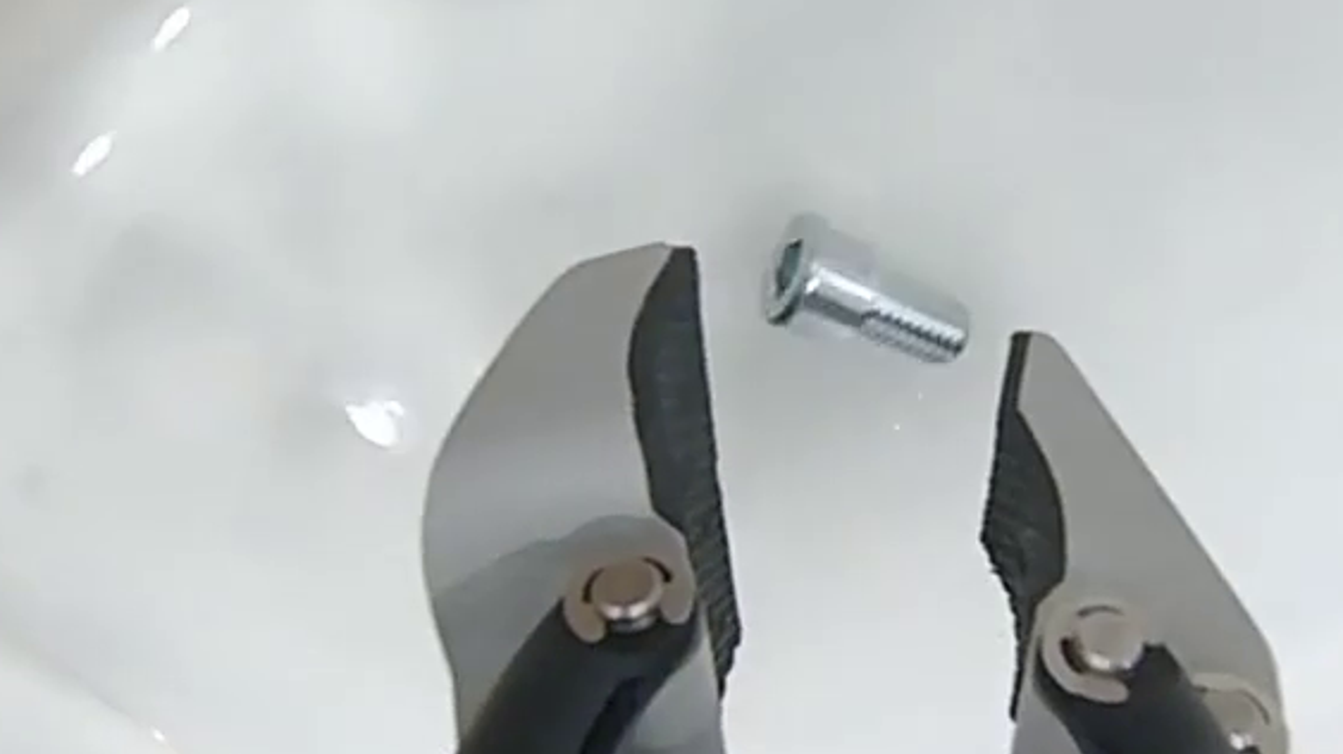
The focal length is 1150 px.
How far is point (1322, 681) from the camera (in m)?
0.183
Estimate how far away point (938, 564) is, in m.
0.160
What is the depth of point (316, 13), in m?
0.107
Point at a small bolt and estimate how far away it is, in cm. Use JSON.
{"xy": [862, 308], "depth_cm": 12.8}
